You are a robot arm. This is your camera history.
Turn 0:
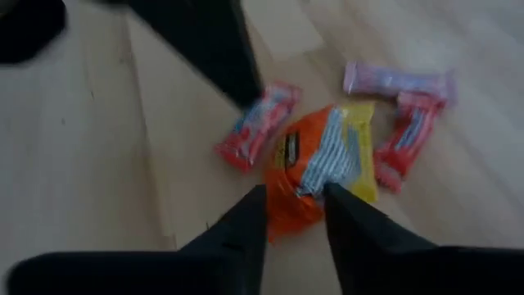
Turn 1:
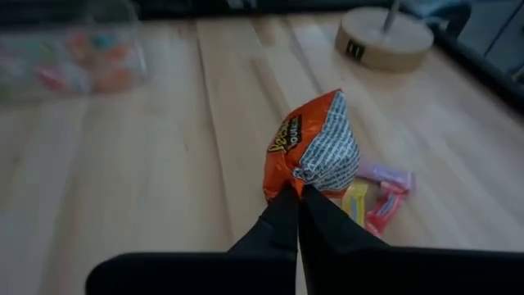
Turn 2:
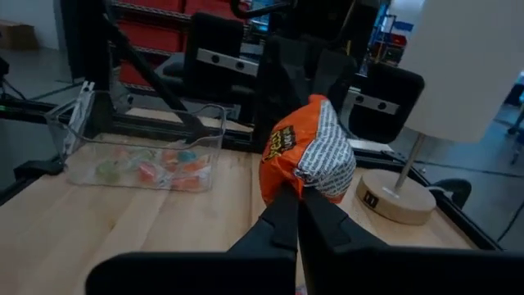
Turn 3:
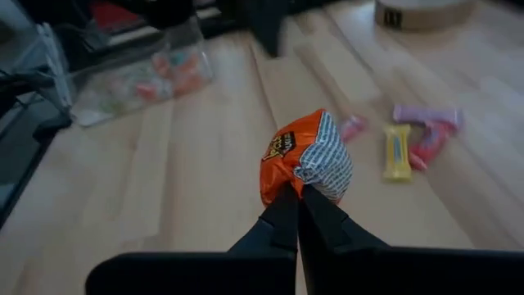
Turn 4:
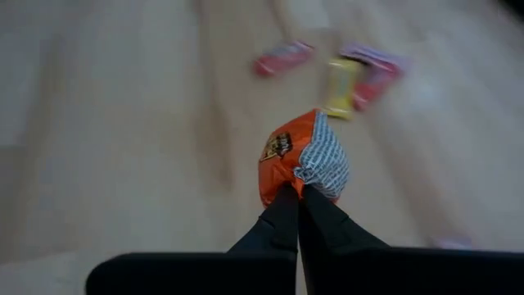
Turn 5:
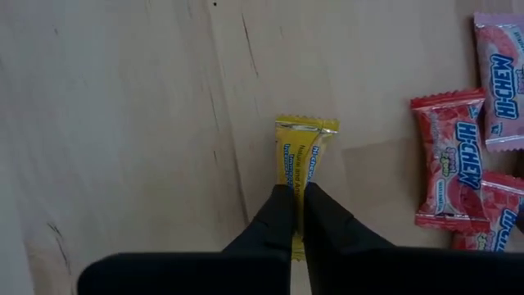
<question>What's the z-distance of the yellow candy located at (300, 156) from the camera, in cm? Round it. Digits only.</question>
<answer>10</answer>
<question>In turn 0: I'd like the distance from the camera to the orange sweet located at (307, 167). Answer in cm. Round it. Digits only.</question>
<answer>11</answer>
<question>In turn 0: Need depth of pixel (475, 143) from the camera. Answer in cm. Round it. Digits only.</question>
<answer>14</answer>
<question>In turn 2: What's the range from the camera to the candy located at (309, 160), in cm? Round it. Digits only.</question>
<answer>10</answer>
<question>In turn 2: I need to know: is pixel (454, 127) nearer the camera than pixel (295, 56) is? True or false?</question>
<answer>False</answer>
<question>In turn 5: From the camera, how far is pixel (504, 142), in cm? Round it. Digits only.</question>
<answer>12</answer>
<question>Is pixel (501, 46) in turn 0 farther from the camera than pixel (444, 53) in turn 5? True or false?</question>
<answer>True</answer>
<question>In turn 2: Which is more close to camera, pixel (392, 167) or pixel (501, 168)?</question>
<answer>pixel (392, 167)</answer>
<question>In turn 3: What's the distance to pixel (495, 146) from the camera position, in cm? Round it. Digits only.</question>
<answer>24</answer>
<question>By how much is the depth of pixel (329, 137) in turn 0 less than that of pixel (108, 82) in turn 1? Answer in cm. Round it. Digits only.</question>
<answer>20</answer>
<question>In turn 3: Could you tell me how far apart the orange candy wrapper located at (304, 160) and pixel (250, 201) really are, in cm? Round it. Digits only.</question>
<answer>16</answer>
